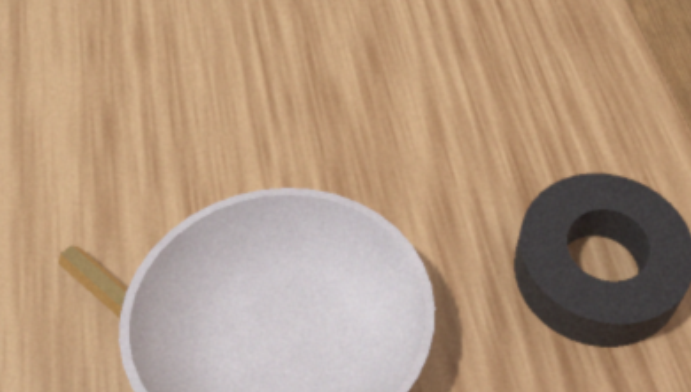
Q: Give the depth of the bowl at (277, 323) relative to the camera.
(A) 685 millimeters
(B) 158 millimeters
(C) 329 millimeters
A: C
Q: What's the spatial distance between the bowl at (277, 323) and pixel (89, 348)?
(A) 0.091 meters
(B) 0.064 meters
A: B
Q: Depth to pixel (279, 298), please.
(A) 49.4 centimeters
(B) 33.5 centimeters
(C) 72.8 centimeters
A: B
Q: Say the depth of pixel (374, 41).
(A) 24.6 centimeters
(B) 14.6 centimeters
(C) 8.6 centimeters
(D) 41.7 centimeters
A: D
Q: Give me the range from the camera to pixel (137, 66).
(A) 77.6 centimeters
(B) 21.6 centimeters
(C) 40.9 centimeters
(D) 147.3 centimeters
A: C
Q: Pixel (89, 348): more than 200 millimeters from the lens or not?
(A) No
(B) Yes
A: B
